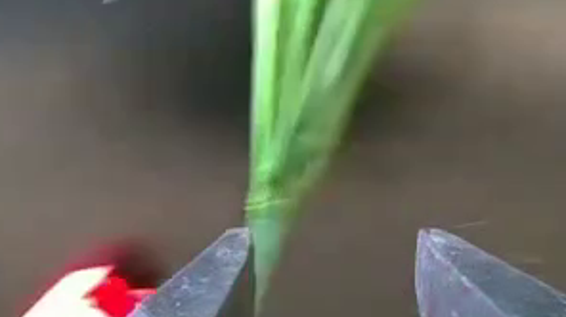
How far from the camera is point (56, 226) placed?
18.6 centimetres

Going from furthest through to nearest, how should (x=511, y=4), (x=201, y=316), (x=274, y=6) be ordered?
1. (x=511, y=4)
2. (x=274, y=6)
3. (x=201, y=316)

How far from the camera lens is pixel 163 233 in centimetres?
18.8

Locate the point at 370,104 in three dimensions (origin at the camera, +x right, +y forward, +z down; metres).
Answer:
(0.025, 0.180, -0.016)

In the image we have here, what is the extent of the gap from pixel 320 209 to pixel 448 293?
0.329 feet

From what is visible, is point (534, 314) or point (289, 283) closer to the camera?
point (534, 314)

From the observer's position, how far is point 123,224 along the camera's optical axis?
18.7 centimetres

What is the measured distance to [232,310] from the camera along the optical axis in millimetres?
76

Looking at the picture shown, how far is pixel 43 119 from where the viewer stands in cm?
17.8

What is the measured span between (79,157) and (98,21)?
1.56 inches

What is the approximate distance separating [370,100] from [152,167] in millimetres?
67

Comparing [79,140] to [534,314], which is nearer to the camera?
[534,314]

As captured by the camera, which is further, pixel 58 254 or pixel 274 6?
pixel 58 254

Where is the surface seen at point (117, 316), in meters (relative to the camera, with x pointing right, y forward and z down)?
(-0.044, 0.168, 0.042)

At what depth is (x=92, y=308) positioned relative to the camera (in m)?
0.168

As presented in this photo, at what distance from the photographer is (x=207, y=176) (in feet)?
0.604

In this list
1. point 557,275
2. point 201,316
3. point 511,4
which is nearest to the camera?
point 201,316

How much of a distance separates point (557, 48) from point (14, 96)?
0.513 ft

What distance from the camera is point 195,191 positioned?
185 mm

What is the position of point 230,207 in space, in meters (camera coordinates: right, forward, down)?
(-0.016, 0.187, 0.015)

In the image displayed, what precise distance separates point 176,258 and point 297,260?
37mm

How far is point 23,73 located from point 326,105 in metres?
0.086

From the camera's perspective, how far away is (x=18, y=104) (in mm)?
177
